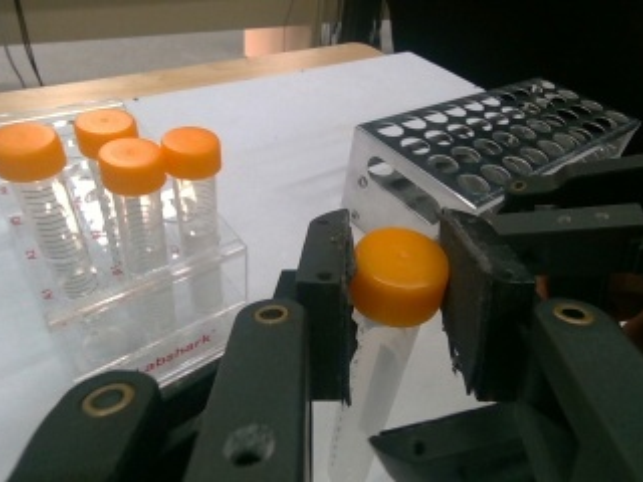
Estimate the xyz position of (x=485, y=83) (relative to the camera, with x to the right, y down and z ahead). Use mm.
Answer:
(468, -450, 1209)

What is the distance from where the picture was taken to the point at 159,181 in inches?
6.04

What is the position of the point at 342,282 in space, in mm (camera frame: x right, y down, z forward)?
(4, 7, 79)

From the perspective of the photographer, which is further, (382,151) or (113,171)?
(382,151)

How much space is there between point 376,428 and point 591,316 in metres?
0.085

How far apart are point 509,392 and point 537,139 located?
0.273m

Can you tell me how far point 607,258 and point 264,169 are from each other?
0.921 ft

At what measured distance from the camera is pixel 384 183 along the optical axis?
29.1 cm

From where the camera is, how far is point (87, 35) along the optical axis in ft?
4.561

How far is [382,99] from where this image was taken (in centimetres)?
49.5

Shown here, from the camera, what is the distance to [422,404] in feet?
0.729

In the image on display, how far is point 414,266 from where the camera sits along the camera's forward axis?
97 millimetres

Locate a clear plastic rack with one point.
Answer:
(139,302)

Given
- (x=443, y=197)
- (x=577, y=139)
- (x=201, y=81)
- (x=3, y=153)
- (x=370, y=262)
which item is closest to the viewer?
(x=370, y=262)

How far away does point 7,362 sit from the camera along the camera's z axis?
0.715ft

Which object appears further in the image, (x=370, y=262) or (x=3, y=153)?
(x=3, y=153)

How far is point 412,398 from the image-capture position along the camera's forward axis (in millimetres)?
224
